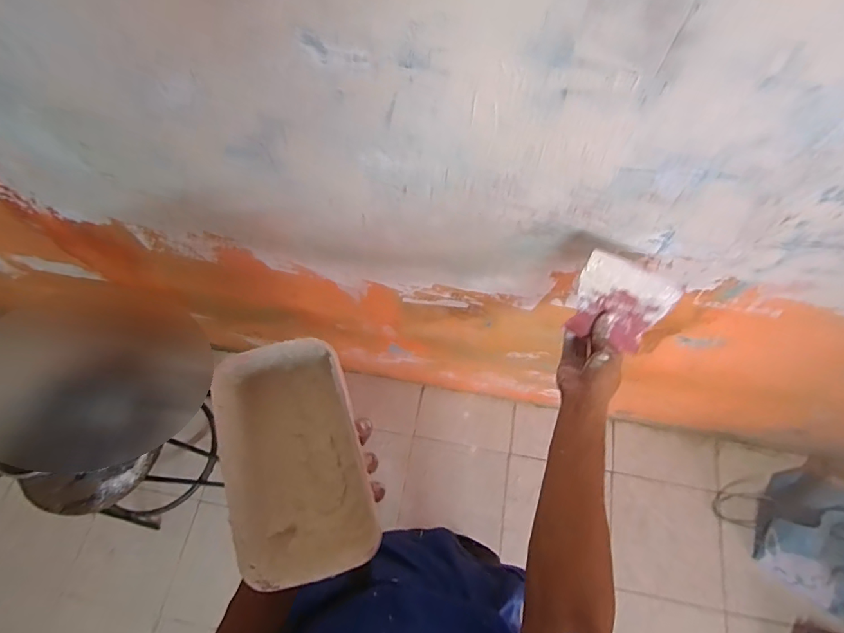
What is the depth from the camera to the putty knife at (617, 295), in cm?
55.8
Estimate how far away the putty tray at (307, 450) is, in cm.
39.5
